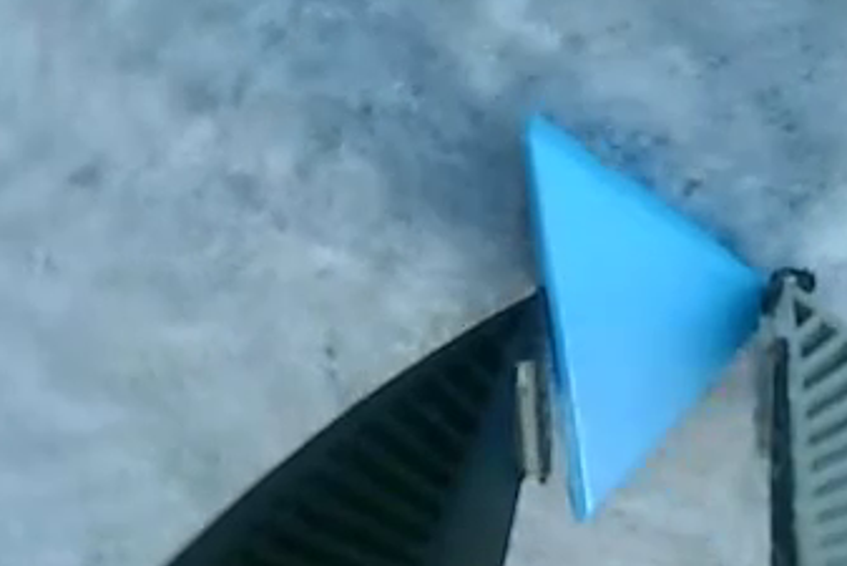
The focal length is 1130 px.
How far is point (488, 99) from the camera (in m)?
0.111
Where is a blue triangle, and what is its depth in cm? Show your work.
Location: (649, 303)
Edges: (550, 319), (759, 290)
Size in pixels = √((759 - 550)² + (319 - 290)²) = 211 px
Physical size ≈ 2.2 cm
Depth = focal length · physical size / size in pixels = 1130 · 2.2 / 211 = 11.8 cm
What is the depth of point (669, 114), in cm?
11.1
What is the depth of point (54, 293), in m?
0.126
